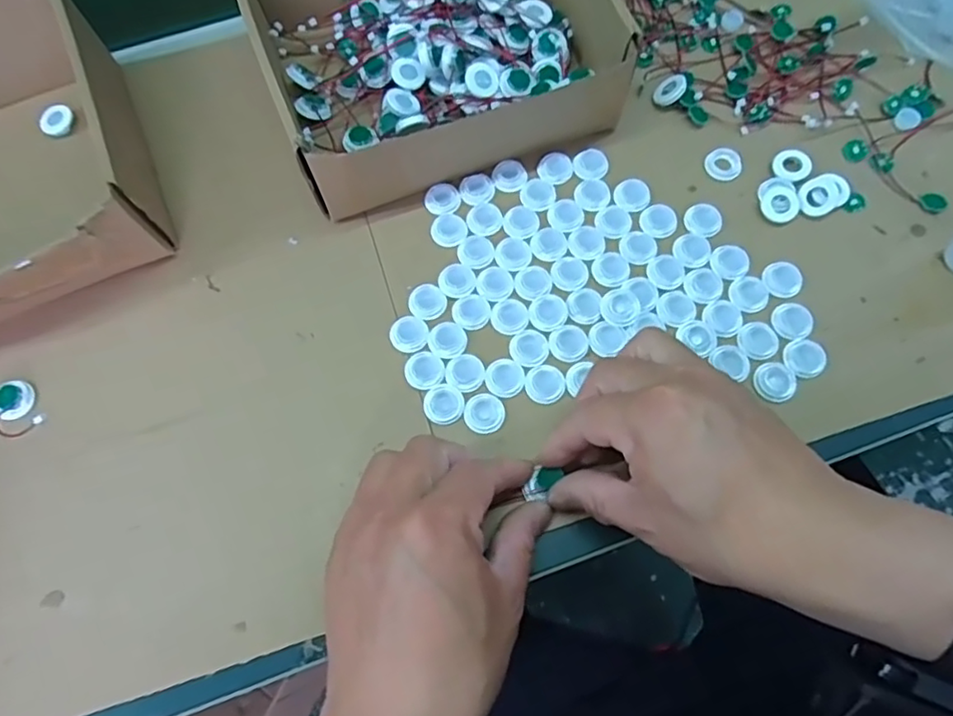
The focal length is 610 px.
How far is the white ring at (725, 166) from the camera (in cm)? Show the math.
Edge pixels: (703, 164), (742, 164)
True size ≈ 2.5 cm
Size in pixels = 742 - 703 = 39 px
Depth = focal length * true size / size in pixels = 610 * 2.5 / 39 = 39.1 cm
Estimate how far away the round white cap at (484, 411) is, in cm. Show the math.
Edge pixels: (463, 414), (505, 414)
True size ≈ 2.4 cm
Size in pixels = 505 - 463 = 42 px
Depth = focal length * true size / size in pixels = 610 * 2.4 / 42 = 34.9 cm
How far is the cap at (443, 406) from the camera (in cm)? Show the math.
Edge pixels: (444, 383), (444, 425)
True size ≈ 2.4 cm
Size in pixels = 425 - 383 = 42 px
Depth = focal length * true size / size in pixels = 610 * 2.4 / 42 = 34.9 cm
